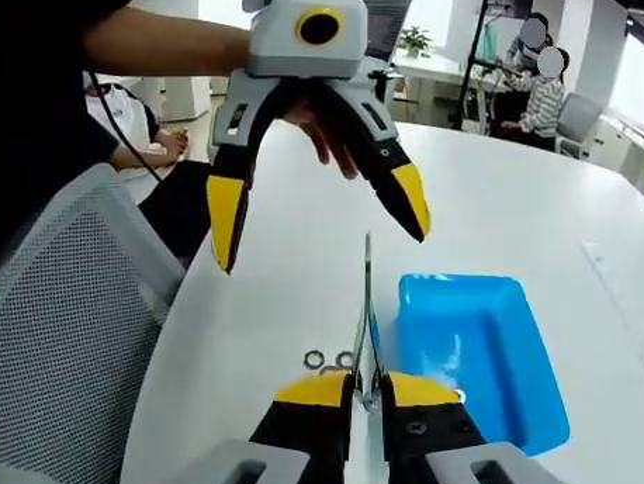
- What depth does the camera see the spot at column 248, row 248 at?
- ~13.9 inches
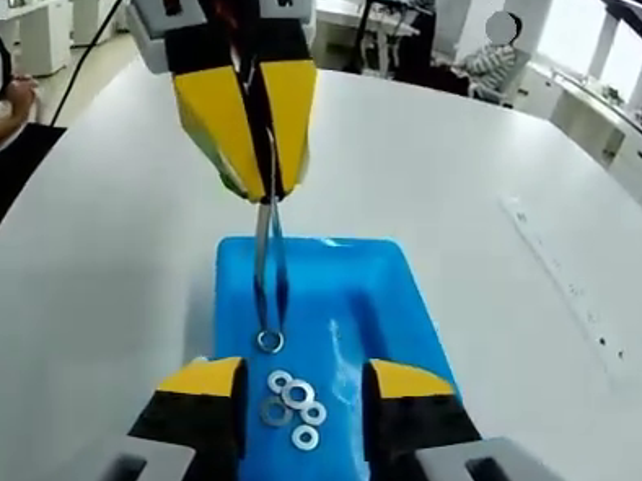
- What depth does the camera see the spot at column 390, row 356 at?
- ~8.7 inches
